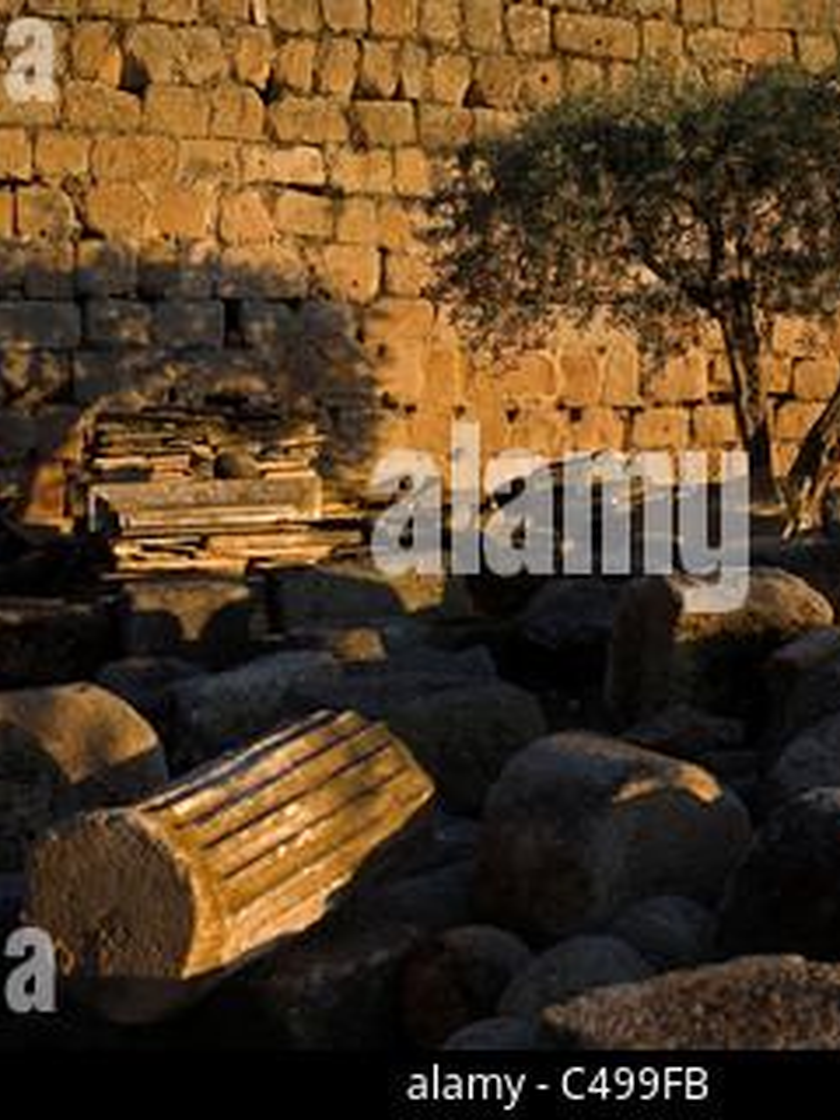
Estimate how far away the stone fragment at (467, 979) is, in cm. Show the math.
Edges: (402, 1024), (532, 952)
Real size ~ 33.1 cm
Size in pixels = sqrt((532 - 402)**2 + (1024 - 952)**2) = 149 px
Focal length ~ 1760 px
Distance from the camera = focal length * real size / size in pixels = 1760 * 33.1 / 149 = 391.0 cm
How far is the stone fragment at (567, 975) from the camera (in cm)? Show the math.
Edges: (496, 1012), (646, 961)
Real size ~ 33.0 cm
Size in pixels = sqrt((646 - 496)**2 + (1012 - 961)**2) = 158 px
Distance from the camera = focal length * real size / size in pixels = 1760 * 33.0 / 158 = 367.6 cm
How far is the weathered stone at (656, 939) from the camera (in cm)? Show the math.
Edges: (608, 929), (716, 929)
Real size ~ 24.8 cm
Size in pixels = 716 - 608 = 108 px
Distance from the camera = focal length * real size / size in pixels = 1760 * 24.8 / 108 = 404.1 cm
